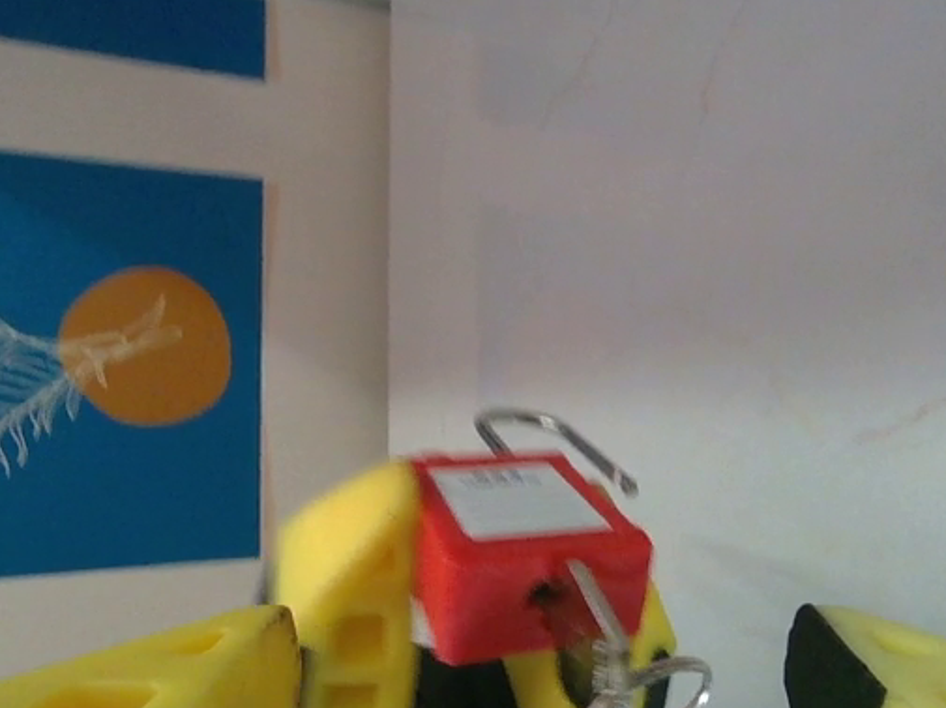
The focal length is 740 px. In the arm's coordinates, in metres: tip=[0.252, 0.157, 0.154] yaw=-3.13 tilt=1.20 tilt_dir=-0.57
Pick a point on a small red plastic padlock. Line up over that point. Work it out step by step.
Small red plastic padlock: at (508, 516)
Spot straight below the gripper: right of the picture
Error right in the picture ≈ -0.036 m
Error up in the picture ≈ 0.011 m
Picture right, in the arm's axes = (cos(yaw), sin(yaw)) = (cos(-3.13), sin(-3.13)) = (-1.000, -0.012)
Picture up, in the arm's axes = (-sin(yaw), cos(yaw)) = (0.012, -1.000)
Move = error right × picture right + error up × picture up = -0.036 × (-1.000, -0.012) + 0.011 × (0.012, -1.000) = (0.036, -0.011) m
New position = tip + move = (0.252, 0.157) + (0.036, -0.011) = (0.288, 0.146) m
Distance to move = √(0.036² + (-0.011)²) = 0.038 m
Lined up already (within 0.02 m)? 0.038 ≥ 0.02, so no
